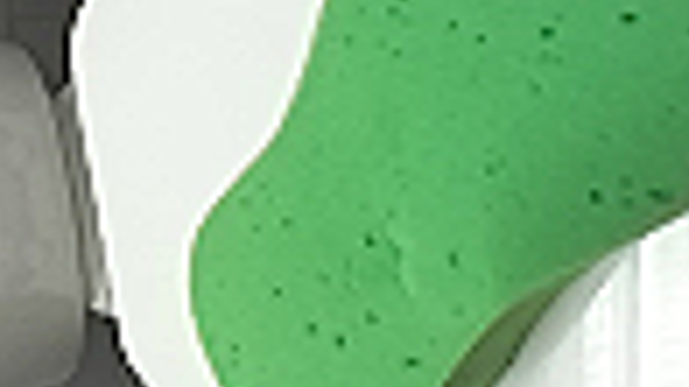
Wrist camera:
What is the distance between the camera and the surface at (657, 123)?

That's 131 millimeters.

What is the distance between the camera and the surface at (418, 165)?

That's 177 millimeters.

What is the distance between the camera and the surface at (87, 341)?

That's 768 millimeters.

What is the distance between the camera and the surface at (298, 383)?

That's 225 millimeters.

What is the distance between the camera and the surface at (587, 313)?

That's 209 millimeters.

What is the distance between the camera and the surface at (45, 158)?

That's 576 millimeters.

